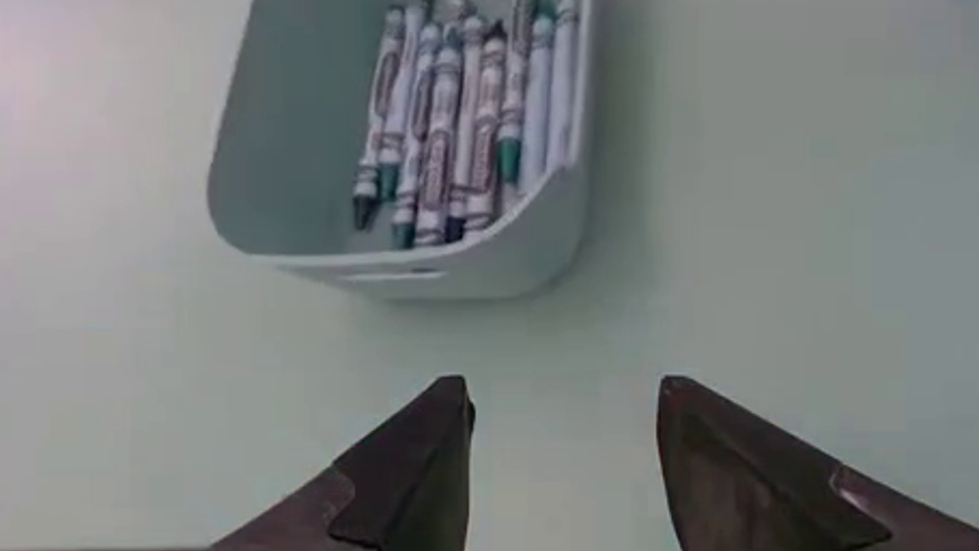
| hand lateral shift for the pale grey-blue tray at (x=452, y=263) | left 22 mm |
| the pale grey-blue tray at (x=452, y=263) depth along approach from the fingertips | 66 mm |
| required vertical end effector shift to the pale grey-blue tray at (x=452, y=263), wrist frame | up 3 mm |
